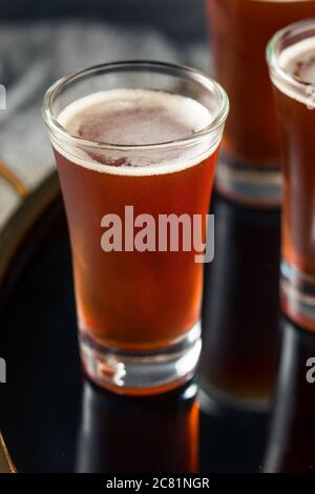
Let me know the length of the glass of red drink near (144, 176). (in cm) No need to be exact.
10cm

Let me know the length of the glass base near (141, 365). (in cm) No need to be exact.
4cm

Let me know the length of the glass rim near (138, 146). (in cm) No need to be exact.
6cm

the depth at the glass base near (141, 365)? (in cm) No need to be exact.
49cm

